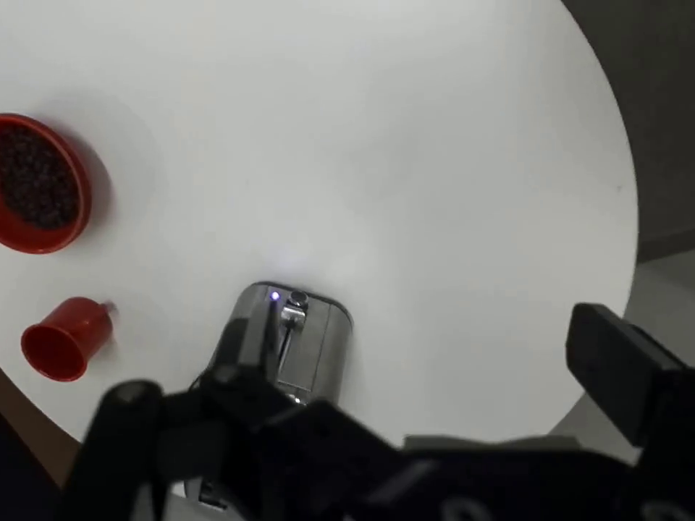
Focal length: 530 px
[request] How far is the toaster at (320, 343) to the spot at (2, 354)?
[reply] 55.6 centimeters
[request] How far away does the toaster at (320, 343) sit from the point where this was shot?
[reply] 58.5 centimeters
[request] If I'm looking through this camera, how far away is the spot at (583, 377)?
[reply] 15.6 centimeters
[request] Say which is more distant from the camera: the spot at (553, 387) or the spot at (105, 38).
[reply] the spot at (553, 387)
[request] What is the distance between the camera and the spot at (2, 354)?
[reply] 80.4 centimeters
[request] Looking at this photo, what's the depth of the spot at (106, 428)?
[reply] 9.6 centimeters
